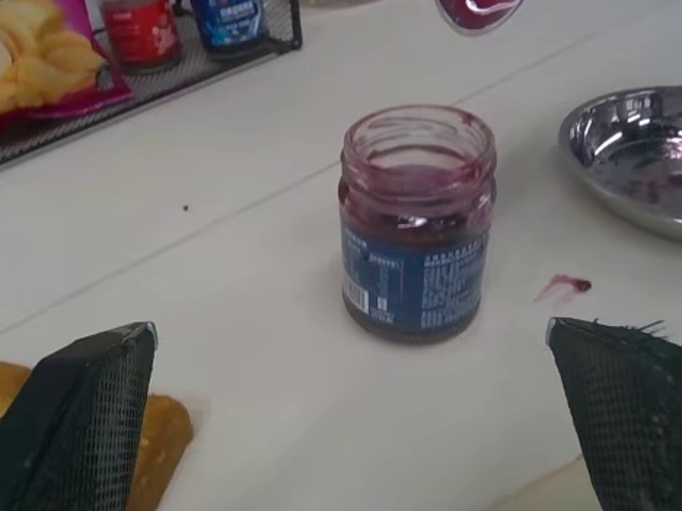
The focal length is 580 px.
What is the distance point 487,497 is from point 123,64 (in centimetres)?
43.2

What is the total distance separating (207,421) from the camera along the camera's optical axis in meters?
0.21

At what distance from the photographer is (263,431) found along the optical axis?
0.20 m

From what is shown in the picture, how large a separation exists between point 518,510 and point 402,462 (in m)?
0.04

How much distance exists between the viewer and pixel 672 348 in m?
0.08

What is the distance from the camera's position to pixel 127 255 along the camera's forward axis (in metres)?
0.29

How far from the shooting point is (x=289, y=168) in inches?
13.61

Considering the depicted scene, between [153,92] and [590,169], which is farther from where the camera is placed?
[153,92]

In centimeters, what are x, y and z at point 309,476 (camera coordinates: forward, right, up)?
(18.8, -1.0, -7.4)

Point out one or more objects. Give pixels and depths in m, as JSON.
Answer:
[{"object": "jam jar", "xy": [416, 219], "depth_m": 0.195}]

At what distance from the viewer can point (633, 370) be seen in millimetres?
80

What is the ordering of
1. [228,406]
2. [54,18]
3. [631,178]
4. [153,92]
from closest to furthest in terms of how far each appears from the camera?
[228,406], [631,178], [54,18], [153,92]

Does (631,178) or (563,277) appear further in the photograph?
(631,178)

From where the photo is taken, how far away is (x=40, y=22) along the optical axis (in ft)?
1.15

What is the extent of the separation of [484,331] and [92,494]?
0.19 meters

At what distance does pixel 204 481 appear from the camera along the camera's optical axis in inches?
7.39

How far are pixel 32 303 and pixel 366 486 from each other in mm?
181

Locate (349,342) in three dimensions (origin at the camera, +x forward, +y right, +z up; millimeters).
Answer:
(234, 3, -36)
